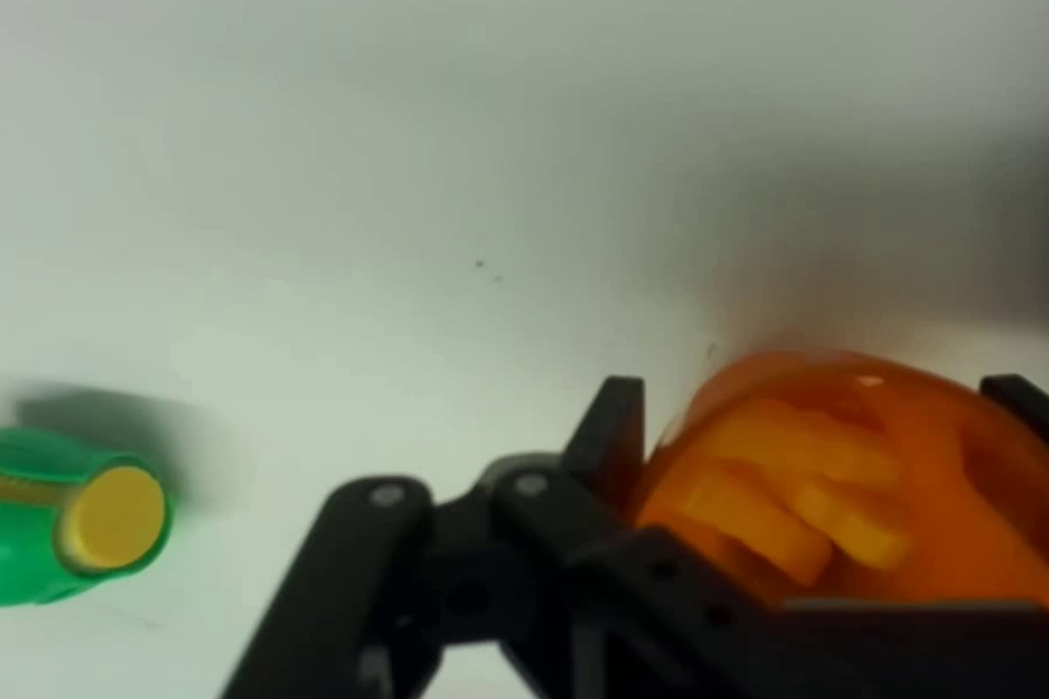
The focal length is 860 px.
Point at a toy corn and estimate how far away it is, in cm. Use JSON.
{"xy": [26, 513], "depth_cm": 20.9}
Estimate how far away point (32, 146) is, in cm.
22.8
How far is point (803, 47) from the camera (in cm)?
18.4
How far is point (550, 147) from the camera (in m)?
0.200
